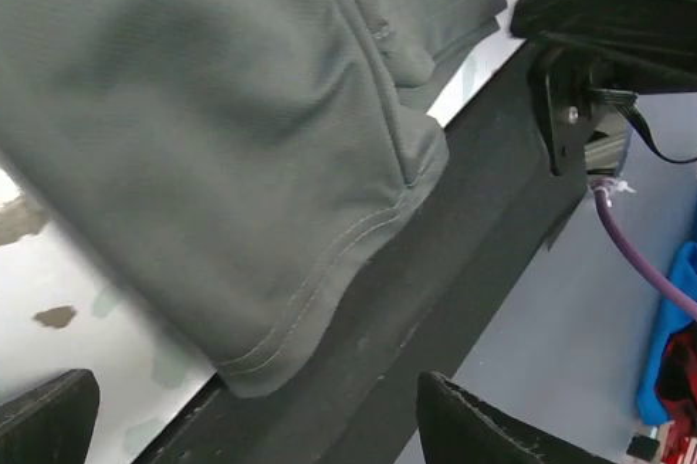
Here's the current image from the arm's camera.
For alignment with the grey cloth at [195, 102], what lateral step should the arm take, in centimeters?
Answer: 1.5 centimeters left
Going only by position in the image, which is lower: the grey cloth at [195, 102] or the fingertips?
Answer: the fingertips
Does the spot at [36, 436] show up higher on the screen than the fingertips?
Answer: no
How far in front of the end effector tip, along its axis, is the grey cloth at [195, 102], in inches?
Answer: 2.2 inches
